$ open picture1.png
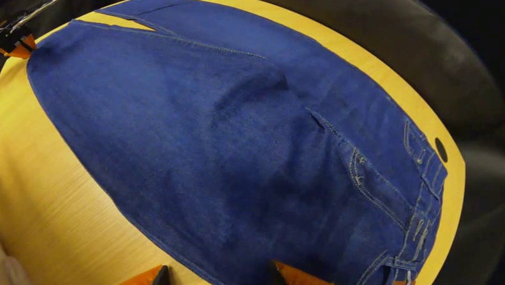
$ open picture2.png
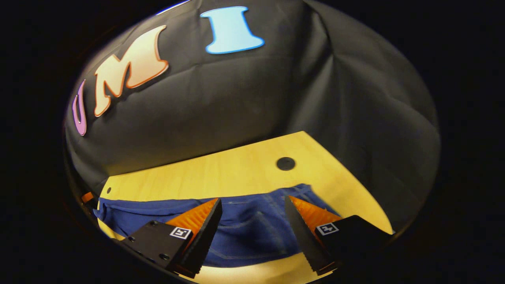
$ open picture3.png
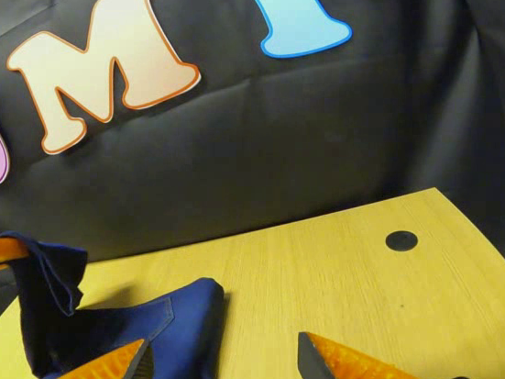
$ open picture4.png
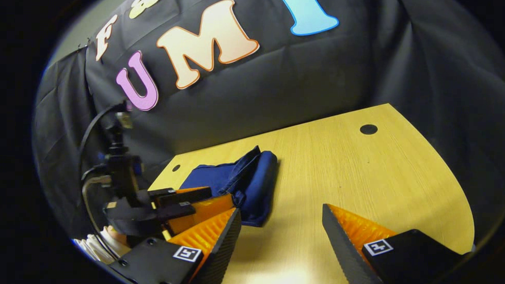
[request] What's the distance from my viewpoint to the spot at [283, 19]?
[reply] Approx. 15.4 in.
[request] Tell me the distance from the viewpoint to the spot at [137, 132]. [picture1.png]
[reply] Approx. 6.2 in.
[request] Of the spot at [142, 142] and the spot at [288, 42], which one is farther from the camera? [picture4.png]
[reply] The spot at [142, 142].
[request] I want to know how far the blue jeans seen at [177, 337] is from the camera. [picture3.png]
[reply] Approx. 13.4 in.
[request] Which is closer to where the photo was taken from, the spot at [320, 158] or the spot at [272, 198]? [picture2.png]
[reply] The spot at [272, 198].
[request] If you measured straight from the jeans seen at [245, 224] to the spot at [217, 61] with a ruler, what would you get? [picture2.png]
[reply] Approx. 18.1 in.
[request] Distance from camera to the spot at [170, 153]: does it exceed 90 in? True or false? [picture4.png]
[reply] False.
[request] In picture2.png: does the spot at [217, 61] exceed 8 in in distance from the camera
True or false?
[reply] True.
